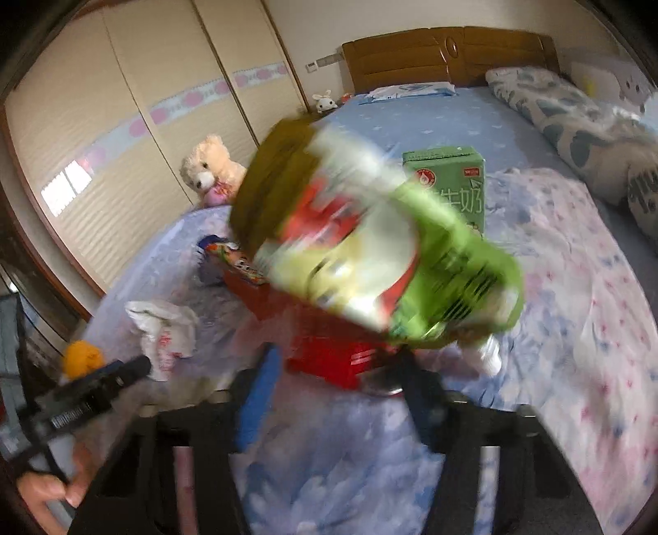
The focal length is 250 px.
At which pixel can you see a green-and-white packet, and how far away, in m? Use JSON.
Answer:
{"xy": [383, 255], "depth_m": 0.070}

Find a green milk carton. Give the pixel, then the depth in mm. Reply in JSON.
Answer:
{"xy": [448, 181], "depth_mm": 126}

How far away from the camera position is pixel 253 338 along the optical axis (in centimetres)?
18.6

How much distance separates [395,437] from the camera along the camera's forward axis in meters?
0.108

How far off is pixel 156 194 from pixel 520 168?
1.599 meters

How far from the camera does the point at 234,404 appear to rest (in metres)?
0.073

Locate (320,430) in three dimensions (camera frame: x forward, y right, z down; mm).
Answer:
(122, -8, 81)

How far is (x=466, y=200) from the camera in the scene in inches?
5.15

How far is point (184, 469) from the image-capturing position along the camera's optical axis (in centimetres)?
11.5

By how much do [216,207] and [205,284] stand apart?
28.8 cm

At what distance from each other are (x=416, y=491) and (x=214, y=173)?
57.0cm

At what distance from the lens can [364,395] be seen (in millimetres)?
130

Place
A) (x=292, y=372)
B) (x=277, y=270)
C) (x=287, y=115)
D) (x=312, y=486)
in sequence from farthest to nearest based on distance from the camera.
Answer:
(x=287, y=115) → (x=292, y=372) → (x=312, y=486) → (x=277, y=270)

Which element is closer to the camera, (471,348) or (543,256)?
(471,348)

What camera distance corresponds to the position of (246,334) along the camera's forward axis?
0.631ft

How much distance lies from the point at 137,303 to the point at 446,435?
0.747ft

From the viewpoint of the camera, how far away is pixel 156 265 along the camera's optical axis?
37.6cm

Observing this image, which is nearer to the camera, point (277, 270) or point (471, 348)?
point (277, 270)

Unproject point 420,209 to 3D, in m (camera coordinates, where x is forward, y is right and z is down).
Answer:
(0.070, 0.025, -0.021)
